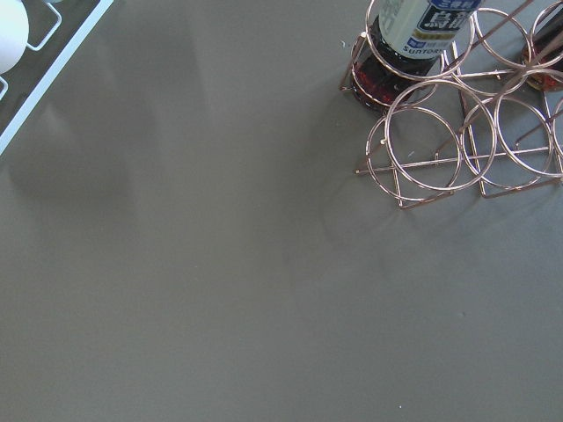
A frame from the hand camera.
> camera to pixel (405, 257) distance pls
about 41.4 cm
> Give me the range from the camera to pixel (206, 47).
about 43.0 cm
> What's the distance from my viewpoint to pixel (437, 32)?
about 28.9 cm
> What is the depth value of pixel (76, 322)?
about 39.4 cm
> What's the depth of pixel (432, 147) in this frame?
about 42.8 cm
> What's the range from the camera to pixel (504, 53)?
about 44.3 cm
